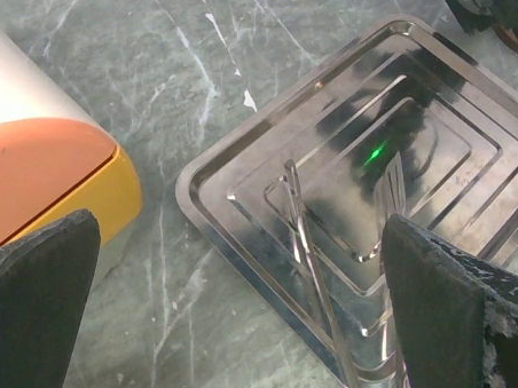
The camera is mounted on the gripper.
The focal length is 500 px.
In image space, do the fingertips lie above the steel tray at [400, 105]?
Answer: No.
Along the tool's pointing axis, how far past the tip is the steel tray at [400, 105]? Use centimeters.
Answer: 29.3 cm forward.
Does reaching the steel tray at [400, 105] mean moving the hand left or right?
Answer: Confirmed: right.
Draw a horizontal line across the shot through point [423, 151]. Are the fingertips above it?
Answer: No.
